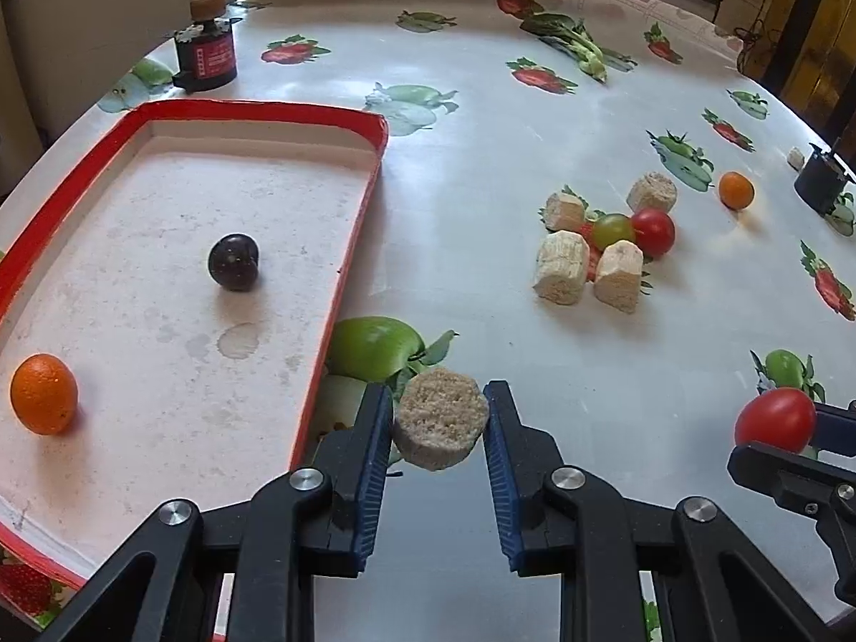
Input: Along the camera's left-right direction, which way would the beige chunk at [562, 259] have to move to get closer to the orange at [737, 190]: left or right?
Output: Right
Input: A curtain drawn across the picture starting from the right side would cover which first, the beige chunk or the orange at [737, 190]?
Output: The orange
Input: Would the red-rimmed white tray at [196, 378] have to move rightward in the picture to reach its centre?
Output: Yes
